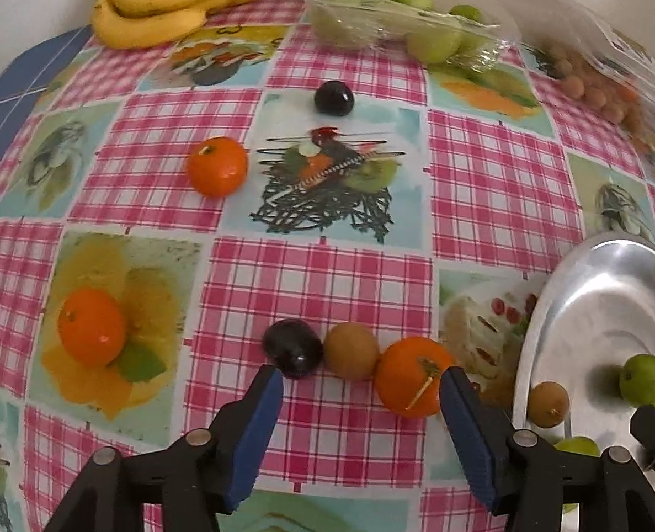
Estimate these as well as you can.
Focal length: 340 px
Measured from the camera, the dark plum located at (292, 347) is 14 centimeters away.
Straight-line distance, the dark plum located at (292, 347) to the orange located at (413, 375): 5 centimeters.
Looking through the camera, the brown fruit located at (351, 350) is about 14 centimeters away.
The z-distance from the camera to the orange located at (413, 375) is 13 centimeters.
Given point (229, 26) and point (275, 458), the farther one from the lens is point (229, 26).
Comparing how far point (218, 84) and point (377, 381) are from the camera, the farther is point (218, 84).
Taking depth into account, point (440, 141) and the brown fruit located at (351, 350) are 16 centimeters apart.
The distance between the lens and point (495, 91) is 25 centimeters.
